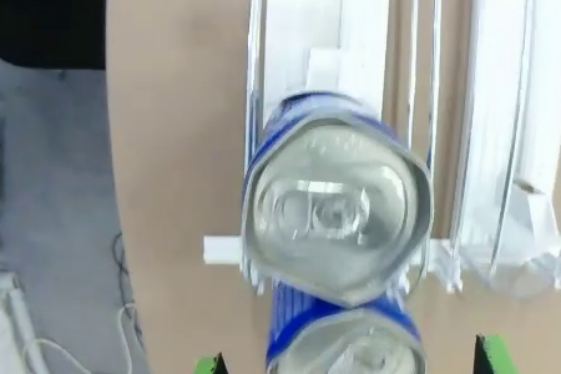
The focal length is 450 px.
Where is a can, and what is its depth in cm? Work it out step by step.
Pixel: (338, 210)
Endpoints: (251, 163), (428, 235)
Size in pixels = sqrt((428 - 251)^2 + (235 - 163)^2) = 191 px
Physical size ≈ 5.2 cm
Distance from the camera = focal length * physical size / size in pixels = 450 * 5.2 / 191 = 12.3 cm
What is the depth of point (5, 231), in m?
1.18
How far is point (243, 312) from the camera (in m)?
0.29
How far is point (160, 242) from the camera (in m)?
0.27
